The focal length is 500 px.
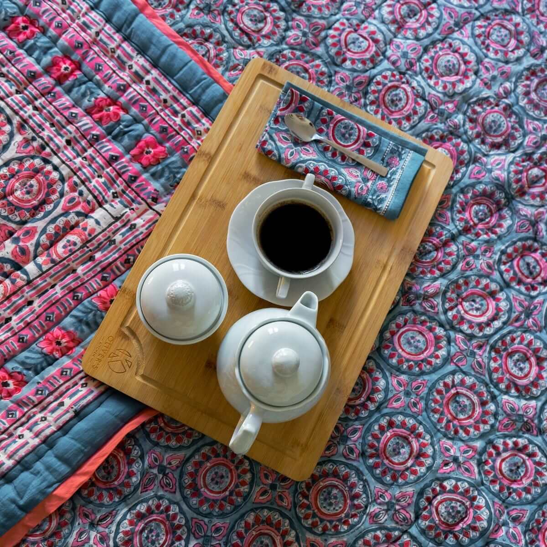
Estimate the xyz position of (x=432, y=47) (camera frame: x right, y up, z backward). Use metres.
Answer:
(0.30, 0.43, -0.96)

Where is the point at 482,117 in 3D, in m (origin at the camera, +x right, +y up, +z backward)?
(0.39, 0.29, -0.94)

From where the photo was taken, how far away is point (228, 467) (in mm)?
836

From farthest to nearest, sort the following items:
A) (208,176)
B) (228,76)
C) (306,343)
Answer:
(228,76) > (208,176) > (306,343)

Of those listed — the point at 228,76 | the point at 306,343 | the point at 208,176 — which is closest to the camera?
the point at 306,343

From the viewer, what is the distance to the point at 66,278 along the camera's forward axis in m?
0.86

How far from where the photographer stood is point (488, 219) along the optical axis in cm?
91

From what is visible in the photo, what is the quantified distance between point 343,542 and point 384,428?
0.19 meters

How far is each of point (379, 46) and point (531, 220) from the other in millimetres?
430

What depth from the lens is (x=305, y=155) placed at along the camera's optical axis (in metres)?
0.80

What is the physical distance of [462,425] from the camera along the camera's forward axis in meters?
0.86

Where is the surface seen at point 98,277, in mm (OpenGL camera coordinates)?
(-300, -7, -863)

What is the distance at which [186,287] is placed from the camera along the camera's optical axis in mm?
642

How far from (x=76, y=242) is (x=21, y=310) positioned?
0.47 ft

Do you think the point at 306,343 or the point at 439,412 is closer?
the point at 306,343

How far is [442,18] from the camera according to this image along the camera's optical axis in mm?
967

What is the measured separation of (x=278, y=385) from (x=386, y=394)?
0.33 metres

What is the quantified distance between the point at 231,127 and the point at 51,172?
1.09 ft

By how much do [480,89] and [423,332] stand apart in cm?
47

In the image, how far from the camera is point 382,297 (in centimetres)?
79

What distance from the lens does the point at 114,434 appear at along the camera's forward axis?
812 millimetres

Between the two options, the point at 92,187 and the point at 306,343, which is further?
the point at 92,187

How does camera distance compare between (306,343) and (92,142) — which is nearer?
(306,343)
